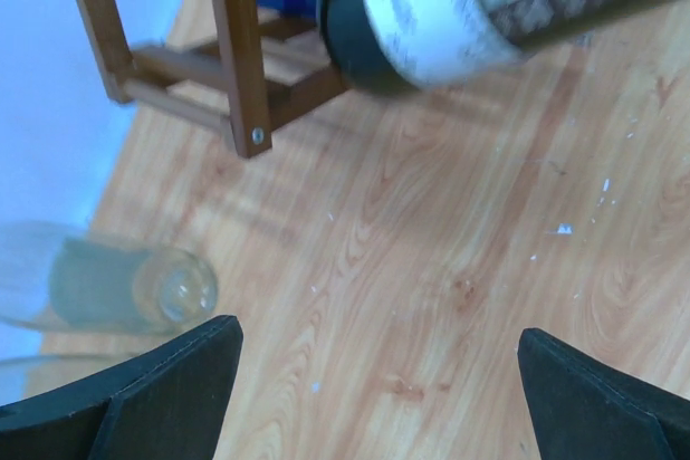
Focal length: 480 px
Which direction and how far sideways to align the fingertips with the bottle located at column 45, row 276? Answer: Something like 0.236m left.
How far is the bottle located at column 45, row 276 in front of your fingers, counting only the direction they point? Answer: Roughly 0.126m.
